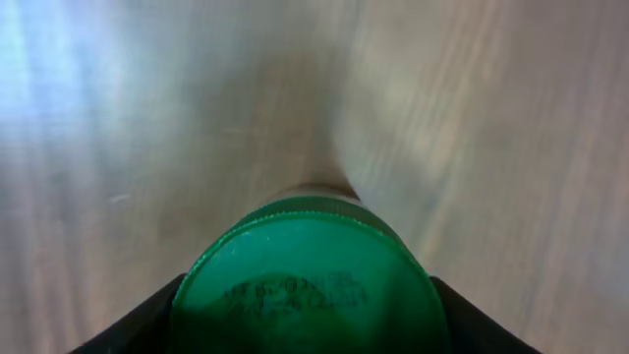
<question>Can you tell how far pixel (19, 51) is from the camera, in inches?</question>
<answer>4.9in</answer>
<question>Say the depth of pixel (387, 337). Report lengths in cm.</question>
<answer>7.3cm</answer>
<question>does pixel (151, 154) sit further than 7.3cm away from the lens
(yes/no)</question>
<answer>Yes</answer>
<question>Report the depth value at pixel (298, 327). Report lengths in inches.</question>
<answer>2.9in</answer>
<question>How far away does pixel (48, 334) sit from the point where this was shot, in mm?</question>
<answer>153mm</answer>
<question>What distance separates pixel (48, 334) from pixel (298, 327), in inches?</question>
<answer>6.1in</answer>
